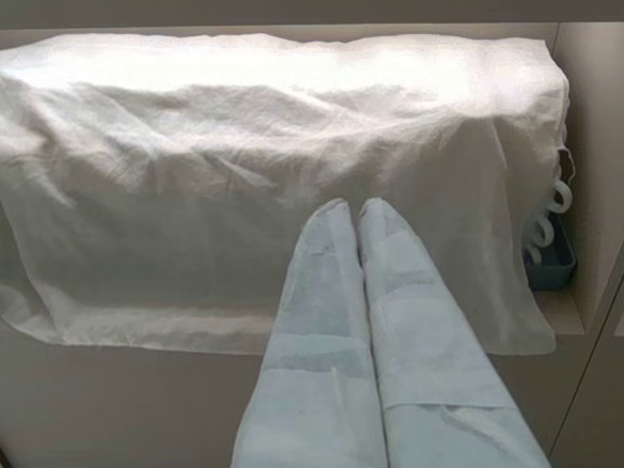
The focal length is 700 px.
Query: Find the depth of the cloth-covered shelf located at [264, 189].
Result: 32 inches
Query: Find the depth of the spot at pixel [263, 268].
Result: 33 inches
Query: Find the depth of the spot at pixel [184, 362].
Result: 35 inches
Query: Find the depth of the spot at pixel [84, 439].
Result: 40 inches
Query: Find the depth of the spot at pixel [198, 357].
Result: 34 inches
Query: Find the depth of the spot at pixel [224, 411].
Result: 37 inches
